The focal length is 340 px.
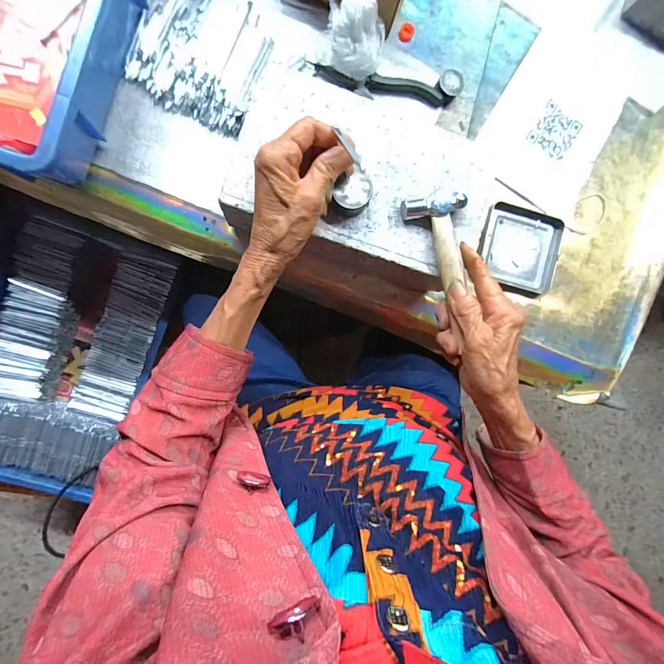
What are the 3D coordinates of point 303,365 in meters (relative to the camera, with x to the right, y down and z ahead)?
(-0.076, 0.089, 0.904)

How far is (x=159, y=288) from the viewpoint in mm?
574

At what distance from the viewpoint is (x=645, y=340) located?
109.6 cm

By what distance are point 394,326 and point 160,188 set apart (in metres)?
0.313

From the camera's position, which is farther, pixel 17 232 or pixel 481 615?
pixel 17 232

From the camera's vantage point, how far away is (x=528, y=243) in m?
0.426

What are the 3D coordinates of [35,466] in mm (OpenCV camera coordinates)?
(-484, 219, 549)

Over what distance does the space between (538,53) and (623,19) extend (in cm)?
14.7

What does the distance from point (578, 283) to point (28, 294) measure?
831 millimetres

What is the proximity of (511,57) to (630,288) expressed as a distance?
1.094 ft

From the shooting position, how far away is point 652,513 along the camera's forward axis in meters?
1.058

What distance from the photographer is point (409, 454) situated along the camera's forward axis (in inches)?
11.26

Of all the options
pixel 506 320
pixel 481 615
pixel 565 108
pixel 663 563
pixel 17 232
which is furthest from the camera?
pixel 663 563

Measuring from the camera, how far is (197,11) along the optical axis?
14.24 inches

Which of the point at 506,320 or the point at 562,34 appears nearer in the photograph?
the point at 506,320

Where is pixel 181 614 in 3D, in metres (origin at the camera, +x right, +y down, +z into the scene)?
(-0.073, 0.136, 0.162)

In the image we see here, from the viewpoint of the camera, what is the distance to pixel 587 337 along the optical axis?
0.432m

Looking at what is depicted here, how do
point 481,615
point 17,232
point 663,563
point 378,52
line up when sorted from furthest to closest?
point 663,563 > point 17,232 > point 378,52 > point 481,615

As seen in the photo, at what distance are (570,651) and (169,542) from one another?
21.7 centimetres

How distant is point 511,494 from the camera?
323 mm

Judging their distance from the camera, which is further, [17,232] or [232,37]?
[17,232]

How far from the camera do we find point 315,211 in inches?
10.08
